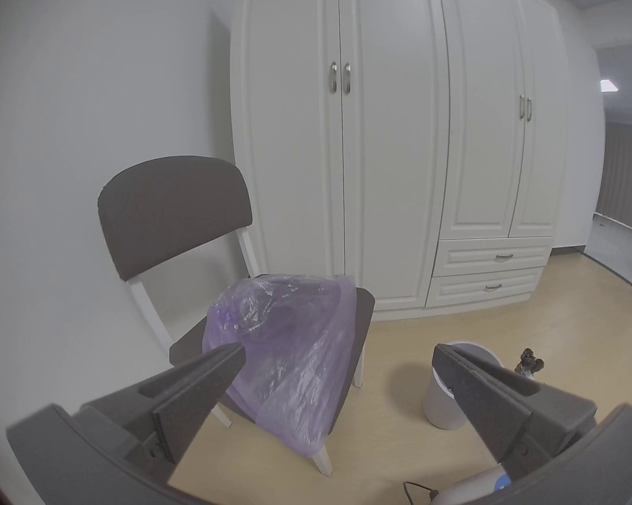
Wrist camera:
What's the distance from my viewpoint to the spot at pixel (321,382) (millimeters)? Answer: 266 mm.
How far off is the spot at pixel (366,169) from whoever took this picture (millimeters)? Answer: 688 mm.
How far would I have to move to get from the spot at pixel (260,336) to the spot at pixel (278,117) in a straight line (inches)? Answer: 26.4 in.
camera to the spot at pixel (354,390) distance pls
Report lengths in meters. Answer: 0.681 m.
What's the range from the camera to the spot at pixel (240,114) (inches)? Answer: 25.0 in.
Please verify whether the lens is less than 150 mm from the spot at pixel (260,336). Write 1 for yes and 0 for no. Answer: 0
